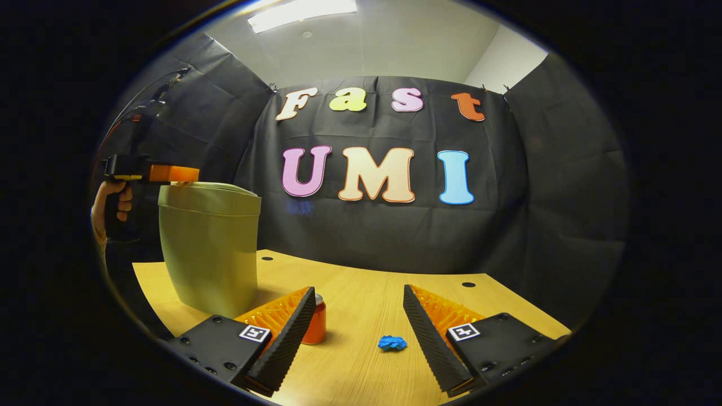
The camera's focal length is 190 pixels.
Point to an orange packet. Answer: not in this picture
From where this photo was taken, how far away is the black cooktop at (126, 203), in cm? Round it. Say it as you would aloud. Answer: can't see any black cooktop
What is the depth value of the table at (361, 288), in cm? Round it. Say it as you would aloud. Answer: fifty-six centimetres
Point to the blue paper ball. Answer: (392, 343)
